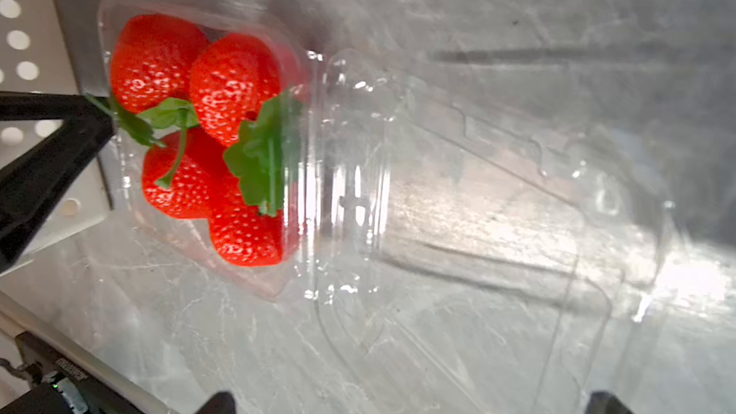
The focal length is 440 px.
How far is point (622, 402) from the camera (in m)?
0.144
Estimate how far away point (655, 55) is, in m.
0.112
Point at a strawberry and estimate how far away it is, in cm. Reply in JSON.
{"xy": [160, 44], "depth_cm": 16.5}
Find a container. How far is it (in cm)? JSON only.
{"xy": [475, 260], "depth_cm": 15.7}
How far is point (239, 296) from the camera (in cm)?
23.7
